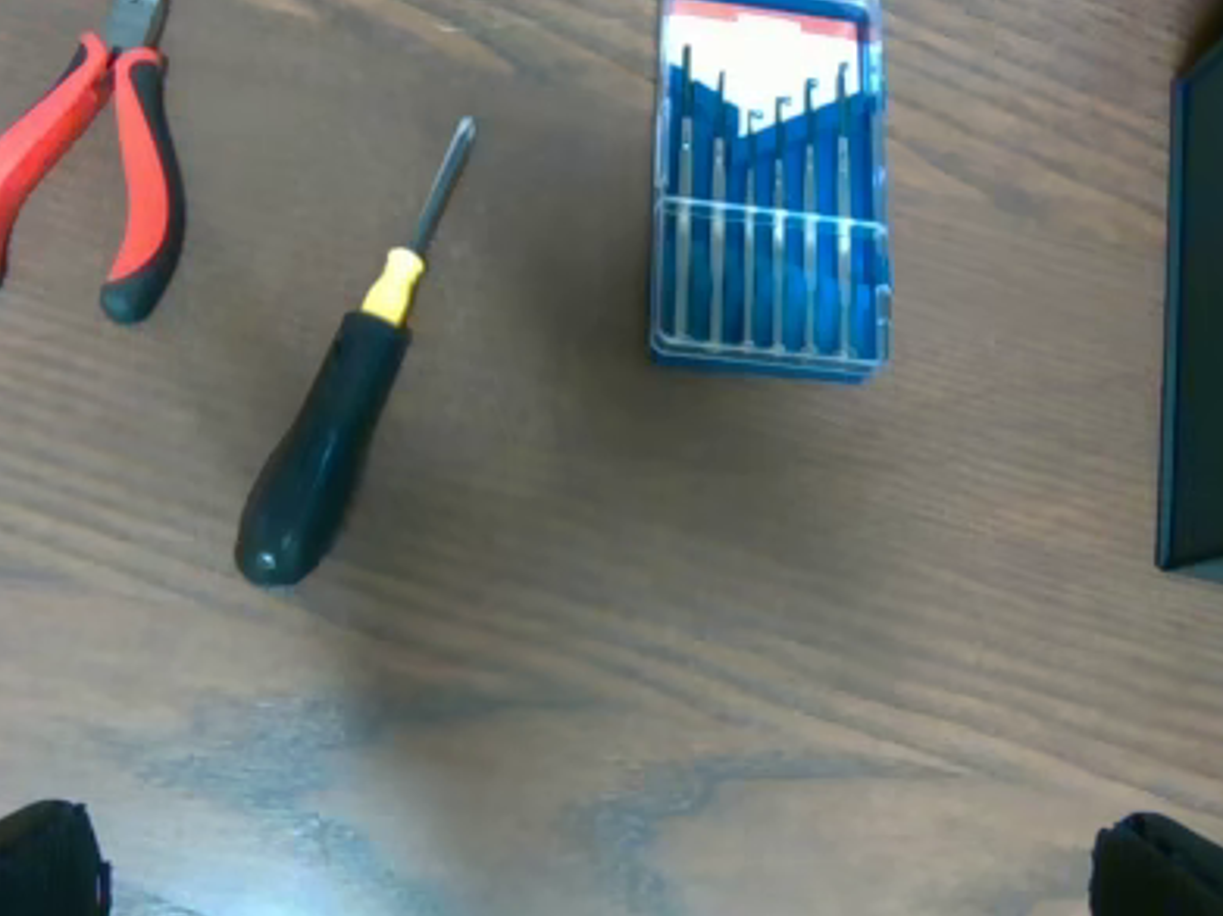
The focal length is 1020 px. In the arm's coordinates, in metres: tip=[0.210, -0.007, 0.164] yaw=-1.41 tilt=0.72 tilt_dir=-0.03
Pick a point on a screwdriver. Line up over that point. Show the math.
Screwdriver: pixel (298, 501)
Where the gripper would land: (485, 800)
Error right in the picture ≈ -0.052 m
Error up in the picture ≈ 0.073 m
Picture right, in the arm's axes = (cos(yaw), sin(yaw)) = (cos(-1.41), sin(-1.41)) = (0.160, -0.987)
Picture up, in the arm's axes = (-sin(yaw), cos(yaw)) = (0.987, 0.160)
Move = error right × picture right + error up × picture up = -0.052 × (0.160, -0.987) + 0.073 × (0.987, 0.160) = (0.064, 0.063) m
New position = tip + move = (0.210, -0.007) + (0.064, 0.063) = (0.274, 0.056) m
Length of the move = √(0.064² + 0.063²) = 0.090 m
Lined up already (within 0.02 m)? 0.090 ≥ 0.02, so no
